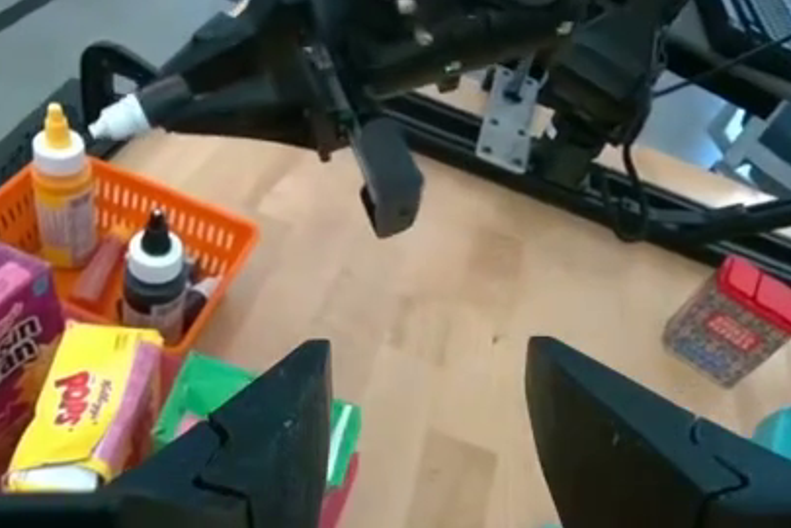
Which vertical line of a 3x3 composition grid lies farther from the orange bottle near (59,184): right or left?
Right.
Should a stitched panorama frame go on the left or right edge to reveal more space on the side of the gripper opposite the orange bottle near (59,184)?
Right.
